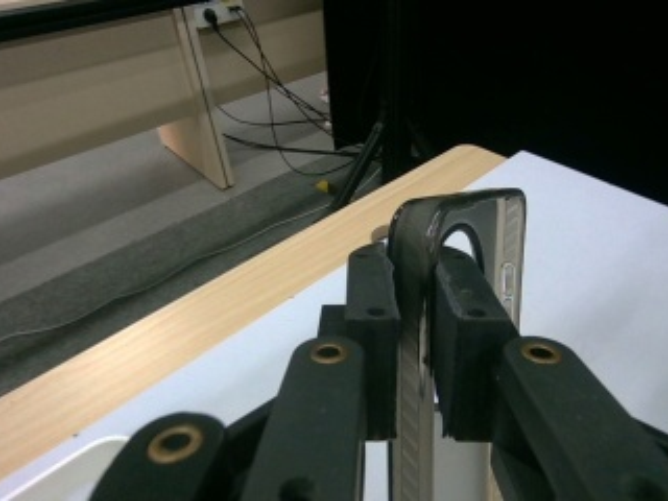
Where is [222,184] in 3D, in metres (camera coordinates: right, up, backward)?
(-0.439, 0.261, -1.842)

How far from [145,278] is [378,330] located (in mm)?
1542

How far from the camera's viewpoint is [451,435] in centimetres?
8.0

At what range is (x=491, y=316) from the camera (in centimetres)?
7.5

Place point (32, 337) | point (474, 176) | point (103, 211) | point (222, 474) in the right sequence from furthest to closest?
point (103, 211) > point (32, 337) > point (474, 176) > point (222, 474)

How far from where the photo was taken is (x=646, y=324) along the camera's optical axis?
379 mm

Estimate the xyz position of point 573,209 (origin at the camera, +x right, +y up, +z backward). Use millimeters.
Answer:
(279, 48, -508)

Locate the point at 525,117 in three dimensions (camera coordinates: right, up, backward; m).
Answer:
(0.519, 0.360, -1.190)

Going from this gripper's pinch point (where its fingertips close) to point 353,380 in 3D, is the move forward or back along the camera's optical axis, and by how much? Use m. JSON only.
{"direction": "back", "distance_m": 0.048}

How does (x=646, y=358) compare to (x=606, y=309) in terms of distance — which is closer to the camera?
(x=646, y=358)

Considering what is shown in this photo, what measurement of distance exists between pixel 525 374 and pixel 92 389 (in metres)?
0.43

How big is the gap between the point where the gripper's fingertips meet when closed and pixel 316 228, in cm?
44.7

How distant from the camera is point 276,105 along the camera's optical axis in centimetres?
237.8

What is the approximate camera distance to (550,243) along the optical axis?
469mm

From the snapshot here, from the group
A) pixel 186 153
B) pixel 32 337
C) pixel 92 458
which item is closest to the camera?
pixel 92 458

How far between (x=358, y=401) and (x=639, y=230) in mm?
531

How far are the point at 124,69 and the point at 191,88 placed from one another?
0.22 meters

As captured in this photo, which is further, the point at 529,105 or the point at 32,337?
the point at 32,337

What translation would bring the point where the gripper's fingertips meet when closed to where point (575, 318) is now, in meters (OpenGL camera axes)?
(0.199, -0.054, -0.279)

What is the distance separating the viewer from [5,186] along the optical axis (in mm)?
2002

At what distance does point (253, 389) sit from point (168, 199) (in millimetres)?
1602

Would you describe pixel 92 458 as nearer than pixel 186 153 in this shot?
Yes

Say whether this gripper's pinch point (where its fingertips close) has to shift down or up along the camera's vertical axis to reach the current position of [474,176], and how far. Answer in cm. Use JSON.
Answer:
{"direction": "up", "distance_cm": 11.0}

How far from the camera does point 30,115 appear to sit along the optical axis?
1.35m

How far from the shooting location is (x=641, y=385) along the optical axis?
1.108ft

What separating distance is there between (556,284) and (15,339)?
147.0 cm

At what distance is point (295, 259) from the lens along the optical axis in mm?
515
